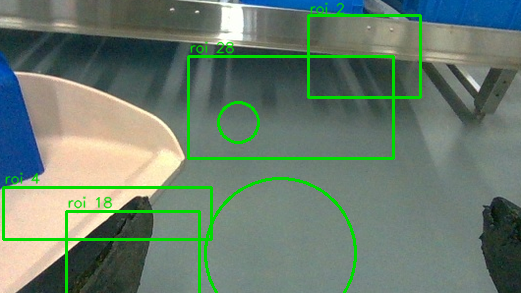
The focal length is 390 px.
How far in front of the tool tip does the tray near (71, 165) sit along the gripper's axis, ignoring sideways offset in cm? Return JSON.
{"estimate_cm": 14.6}

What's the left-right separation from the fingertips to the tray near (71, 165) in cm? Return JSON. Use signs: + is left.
{"left_cm": 15.3}

